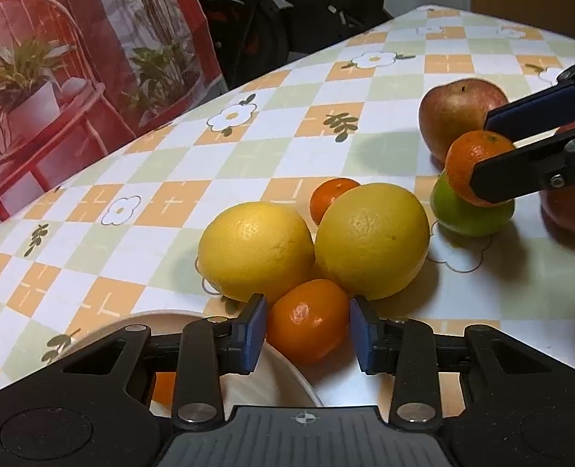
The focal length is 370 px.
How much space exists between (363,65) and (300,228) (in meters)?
0.293

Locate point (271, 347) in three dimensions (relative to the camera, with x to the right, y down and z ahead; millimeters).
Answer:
(-8, 51, 161)

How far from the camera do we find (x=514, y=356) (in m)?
0.079

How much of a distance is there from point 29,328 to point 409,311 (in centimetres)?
29.1

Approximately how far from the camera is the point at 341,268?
168mm

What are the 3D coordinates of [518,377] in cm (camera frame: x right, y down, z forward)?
(4.8, 3.2, 6.4)

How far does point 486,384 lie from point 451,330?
0.114 metres

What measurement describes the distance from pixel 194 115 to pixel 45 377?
40.6 centimetres

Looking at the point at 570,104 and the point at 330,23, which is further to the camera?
the point at 330,23

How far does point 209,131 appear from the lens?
380 mm

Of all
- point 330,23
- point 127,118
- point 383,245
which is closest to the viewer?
point 383,245

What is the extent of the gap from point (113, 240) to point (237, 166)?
0.127 metres

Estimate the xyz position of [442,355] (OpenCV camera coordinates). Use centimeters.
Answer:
(4.3, 3.5, 9.6)

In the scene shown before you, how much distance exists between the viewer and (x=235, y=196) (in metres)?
0.289

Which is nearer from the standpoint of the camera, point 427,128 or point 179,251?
point 427,128

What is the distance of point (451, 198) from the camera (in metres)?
0.174

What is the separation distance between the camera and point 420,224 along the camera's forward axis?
0.172 m

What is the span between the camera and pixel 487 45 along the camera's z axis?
369 mm

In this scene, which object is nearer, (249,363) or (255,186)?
(249,363)

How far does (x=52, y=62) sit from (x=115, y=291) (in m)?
0.747

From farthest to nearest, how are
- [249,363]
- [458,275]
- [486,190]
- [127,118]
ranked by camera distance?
1. [127,118]
2. [458,275]
3. [486,190]
4. [249,363]

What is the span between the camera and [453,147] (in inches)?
6.03

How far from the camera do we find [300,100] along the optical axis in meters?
0.373
